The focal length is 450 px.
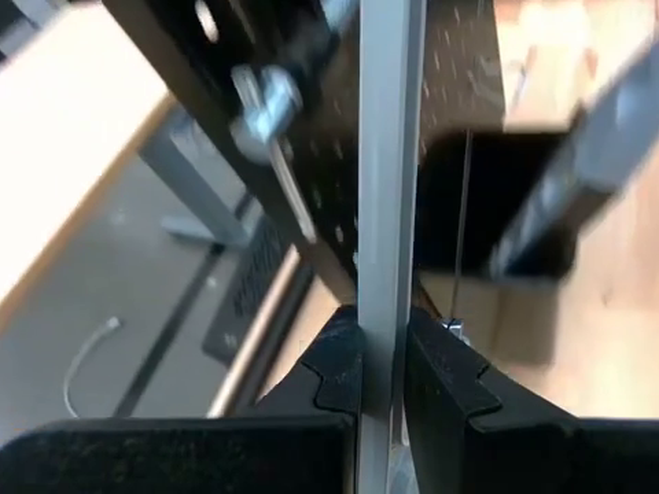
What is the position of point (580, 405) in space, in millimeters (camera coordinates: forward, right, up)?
(309, 180, -114)

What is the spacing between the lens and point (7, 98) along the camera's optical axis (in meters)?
1.09

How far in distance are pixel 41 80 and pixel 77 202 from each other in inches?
21.38

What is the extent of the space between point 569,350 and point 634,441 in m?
0.34

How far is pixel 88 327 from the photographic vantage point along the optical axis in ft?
5.15

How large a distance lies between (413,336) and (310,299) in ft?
1.16

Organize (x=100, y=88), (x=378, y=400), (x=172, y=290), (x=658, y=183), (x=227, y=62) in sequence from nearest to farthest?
(x=378, y=400)
(x=227, y=62)
(x=658, y=183)
(x=100, y=88)
(x=172, y=290)

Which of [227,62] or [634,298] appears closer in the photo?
[227,62]

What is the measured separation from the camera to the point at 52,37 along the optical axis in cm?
122.2

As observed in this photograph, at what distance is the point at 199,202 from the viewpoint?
1379 mm

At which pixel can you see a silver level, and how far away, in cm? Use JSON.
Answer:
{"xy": [597, 144], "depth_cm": 14.6}

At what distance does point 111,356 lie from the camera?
57.75 inches

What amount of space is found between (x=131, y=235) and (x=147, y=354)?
0.55 metres

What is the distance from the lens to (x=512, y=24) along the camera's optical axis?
56.9 centimetres

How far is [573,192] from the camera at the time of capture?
16.7 cm

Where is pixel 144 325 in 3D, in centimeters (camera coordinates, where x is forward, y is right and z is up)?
(149.7, -61.3, -26.3)

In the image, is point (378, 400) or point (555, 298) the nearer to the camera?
point (378, 400)

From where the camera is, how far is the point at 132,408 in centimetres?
134.0
